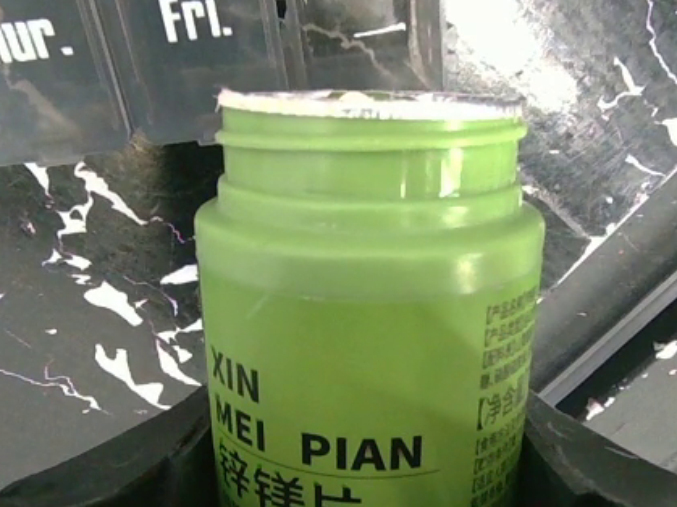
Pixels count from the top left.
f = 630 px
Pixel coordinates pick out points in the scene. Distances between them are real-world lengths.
1. how far apart point [138, 192] and point [590, 499]
Roughly 11.2 centimeters.
2. What is the direct line distance between point [490, 377] and point [112, 113]?
Roughly 7.7 centimeters.
3. Report the depth value at point [416, 352].
Roughly 7.6 centimeters.
4. Does point [629, 63] sit beyond the 30 centimeters mark from the camera? (Y/N)
N.
5. How far is point [629, 63] located from point [416, 352]?
Roughly 9.9 centimeters.
6. depth from camera for point [112, 113]
Roughly 11.1 centimeters.
7. Of point [490, 377] and point [138, 192], which is a longer way from the camera?
Point [138, 192].
8. Which is the more faraway one, point [386, 33] or point [590, 499]?
Point [386, 33].
